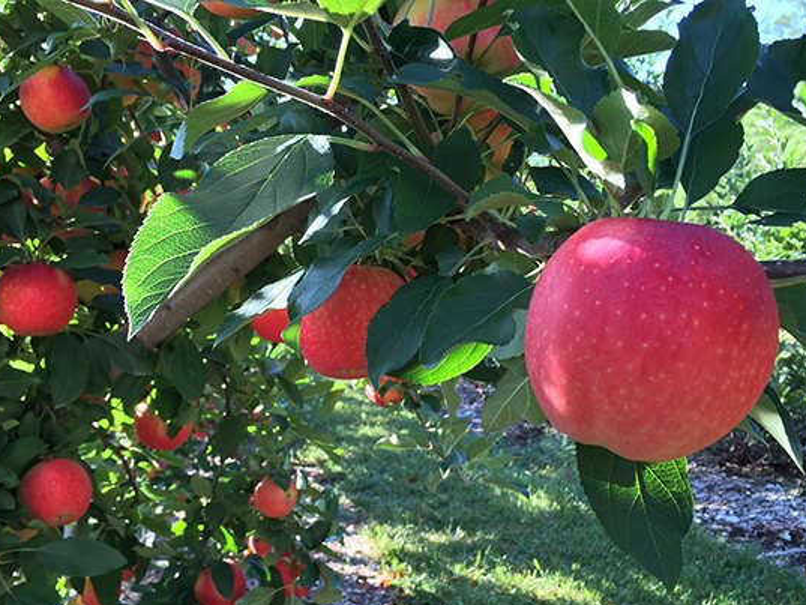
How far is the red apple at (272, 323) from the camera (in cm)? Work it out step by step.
Edges: (250, 324), (288, 324)
True span ~ 4.8 cm
Span in the image = 288 - 250 = 38 px
Focal length ~ 900 px
Depth = focal length * true span / span in the image = 900 * 4.8 / 38 = 113.7 cm
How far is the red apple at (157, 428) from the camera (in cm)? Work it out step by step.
Edges: (135, 411), (189, 437)
True span ~ 11.4 cm
Span in the image = sqrt((189 - 135)**2 + (437 - 411)**2) = 60 px
Depth = focal length * true span / span in the image = 900 * 11.4 / 60 = 171.0 cm
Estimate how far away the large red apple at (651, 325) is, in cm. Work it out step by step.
Edges: (523, 339), (778, 339)
True span ~ 14.6 cm
Span in the image = 778 - 523 = 255 px
Depth = focal length * true span / span in the image = 900 * 14.6 / 255 = 51.5 cm
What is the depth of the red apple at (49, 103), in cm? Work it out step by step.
Edges: (18, 97), (90, 97)
True span ~ 9.8 cm
Span in the image = 90 - 18 = 72 px
Depth = focal length * true span / span in the image = 900 * 9.8 / 72 = 122.5 cm
